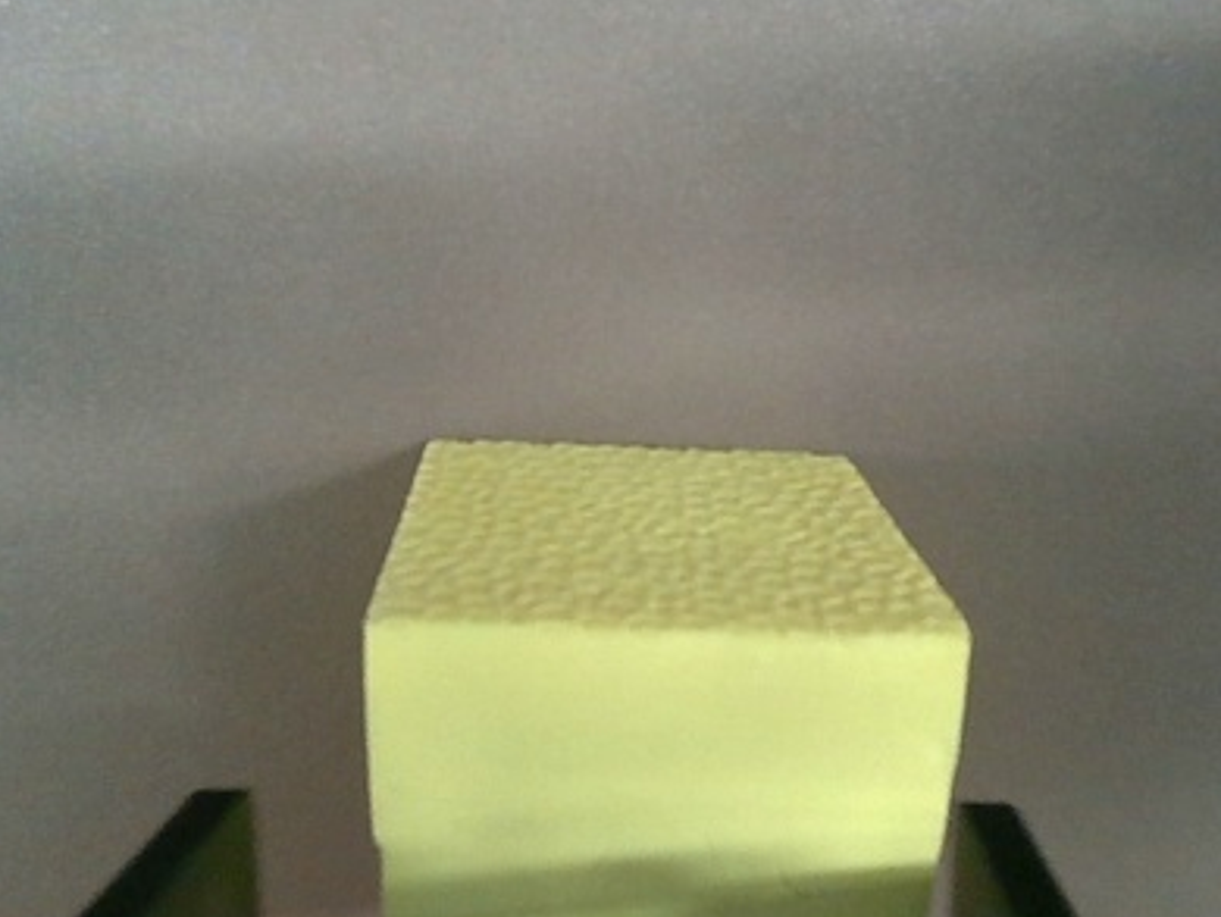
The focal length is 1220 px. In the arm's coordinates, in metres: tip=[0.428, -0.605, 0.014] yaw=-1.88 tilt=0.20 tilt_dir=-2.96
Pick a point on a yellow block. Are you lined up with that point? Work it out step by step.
Yellow block: pixel (659, 818)
Going straight down, the gripper lands at: (606, 866)
Gap right in the picture ~ 0.004 m
Gap up in the picture ~ 0.033 m
Picture right, in the arm's axes = (cos(yaw), sin(yaw)) = (cos(-1.88), sin(-1.88)) = (-0.304, -0.953)
Picture up, in the arm's axes = (-sin(yaw), cos(yaw)) = (0.953, -0.304)
Move = gap right * picture right + gap up * picture up = 0.004 * (-0.304, -0.953) + 0.033 * (0.953, -0.304) = (0.030, -0.014) m
Goal = tip + move = (0.428, -0.605) + (0.030, -0.014) = (0.458, -0.619) m
Distance to move = sqrt(0.030**2 + (-0.014)**2) = 0.033 m
Lined up (within 0.02 m)? 0.033 >= 0.02, so no
